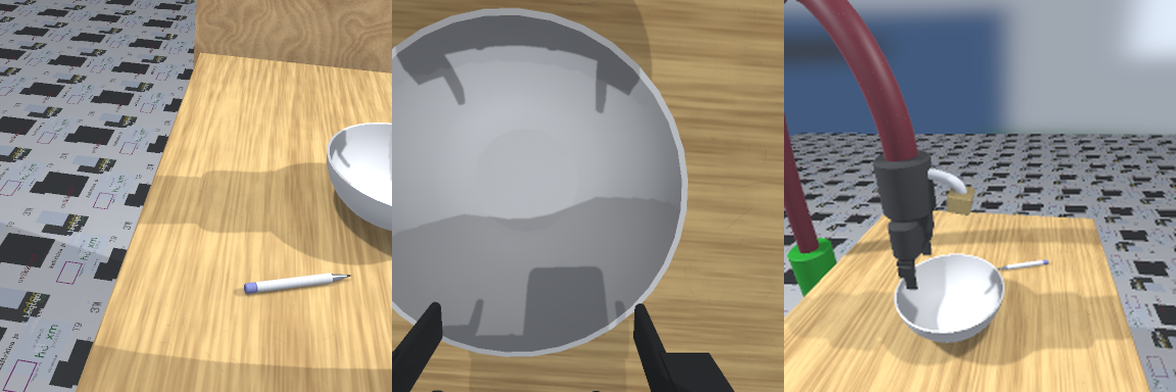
Relative to the camera, the bowl at (511, 182) sits at a depth of 22.0 centimetres.
The depth of the point at (471, 81) is 18.6 centimetres.
The camera sees the point at (581, 147) at a depth of 21.7 centimetres.
